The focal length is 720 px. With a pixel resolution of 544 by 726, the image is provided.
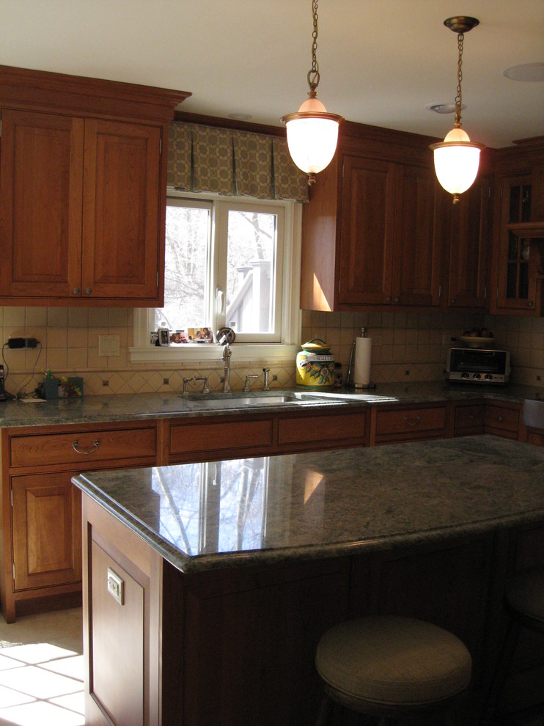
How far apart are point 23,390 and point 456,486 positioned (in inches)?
95.9

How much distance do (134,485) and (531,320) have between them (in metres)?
3.76

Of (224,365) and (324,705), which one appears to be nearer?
(324,705)

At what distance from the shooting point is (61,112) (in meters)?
3.41

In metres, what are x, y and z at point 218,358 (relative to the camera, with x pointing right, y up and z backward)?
(-0.32, 0.03, -4.30)

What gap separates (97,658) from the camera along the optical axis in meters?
2.13

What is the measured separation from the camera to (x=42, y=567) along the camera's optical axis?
3297mm

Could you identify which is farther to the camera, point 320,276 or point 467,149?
point 320,276

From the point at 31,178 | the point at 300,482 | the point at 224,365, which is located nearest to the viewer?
the point at 300,482

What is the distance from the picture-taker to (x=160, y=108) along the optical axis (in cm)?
364

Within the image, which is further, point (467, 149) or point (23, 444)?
point (23, 444)

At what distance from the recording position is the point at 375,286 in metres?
4.44

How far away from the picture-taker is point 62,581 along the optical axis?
3.35 meters

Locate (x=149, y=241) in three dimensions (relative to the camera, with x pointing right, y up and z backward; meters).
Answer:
(-0.63, 0.62, -3.68)

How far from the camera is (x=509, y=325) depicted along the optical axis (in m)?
5.21

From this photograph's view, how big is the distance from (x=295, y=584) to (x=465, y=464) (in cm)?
87

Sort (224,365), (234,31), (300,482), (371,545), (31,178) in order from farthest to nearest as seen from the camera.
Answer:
(224,365), (31,178), (234,31), (300,482), (371,545)

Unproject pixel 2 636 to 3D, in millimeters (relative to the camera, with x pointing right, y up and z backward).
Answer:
(-1177, -1193, -3131)

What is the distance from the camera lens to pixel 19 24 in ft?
8.99

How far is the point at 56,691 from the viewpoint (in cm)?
274

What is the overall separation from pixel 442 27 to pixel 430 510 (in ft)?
6.03

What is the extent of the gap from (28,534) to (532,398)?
9.77 feet

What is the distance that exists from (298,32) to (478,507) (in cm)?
191
